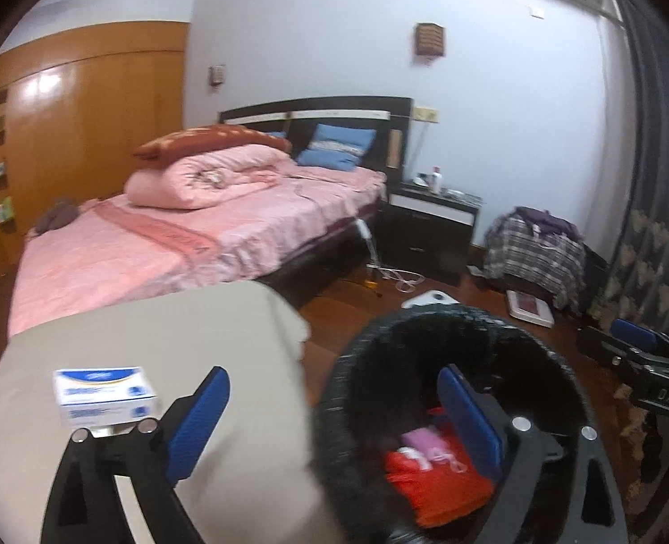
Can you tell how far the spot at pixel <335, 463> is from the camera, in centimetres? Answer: Looks like 16.9 cm.
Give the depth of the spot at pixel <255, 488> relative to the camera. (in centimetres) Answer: It's about 16.4 cm away.
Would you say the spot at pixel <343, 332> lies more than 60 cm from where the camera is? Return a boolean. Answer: true
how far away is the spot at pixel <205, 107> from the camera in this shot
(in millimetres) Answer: About 2396 mm.
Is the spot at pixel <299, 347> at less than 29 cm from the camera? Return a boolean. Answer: false
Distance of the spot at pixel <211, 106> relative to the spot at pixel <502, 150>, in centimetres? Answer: It's about 275.3 cm.
